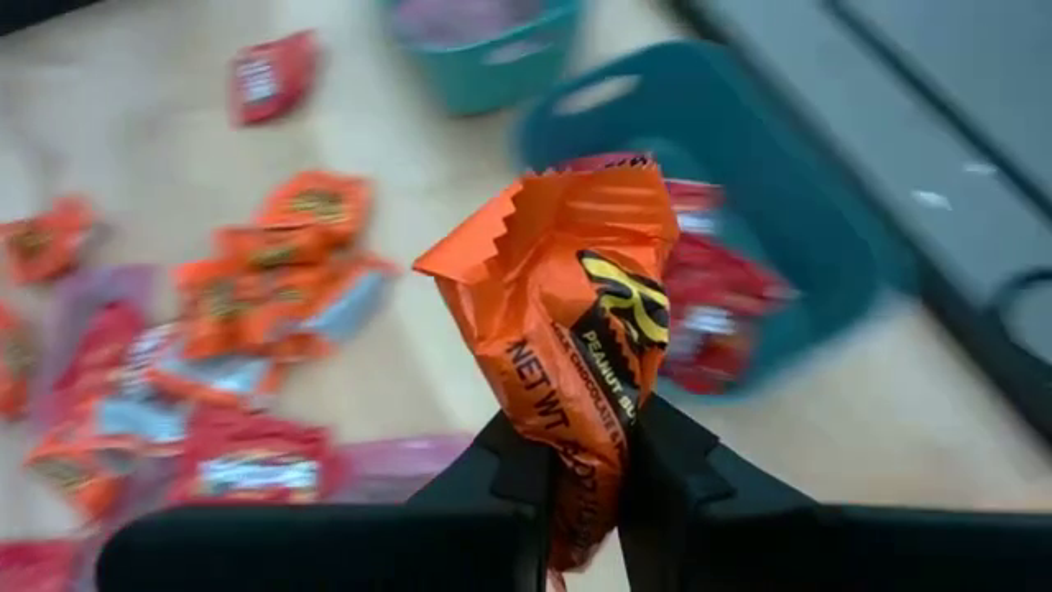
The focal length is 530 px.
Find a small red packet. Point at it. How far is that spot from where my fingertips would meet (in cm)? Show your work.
Where the fingertips would meet: pixel (580, 390), depth ~ 10.9 cm
Small red packet: pixel (275, 66), depth ~ 40.3 cm
Ahead = object depth - fingertip depth = 40.3 - 10.9 = 29.4 cm
Right of the fingertips ~ -20.4 cm
Down from the fingertips ~ -19.6 cm
Distance = sqrt(ahead**2 + right**2 + down**2) = sqrt(29.4**2 + (-20.4)**2 + (-19.6)**2) = 40.8 cm
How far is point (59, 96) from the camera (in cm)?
41.9
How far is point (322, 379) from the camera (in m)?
0.33
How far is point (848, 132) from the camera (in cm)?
44.8
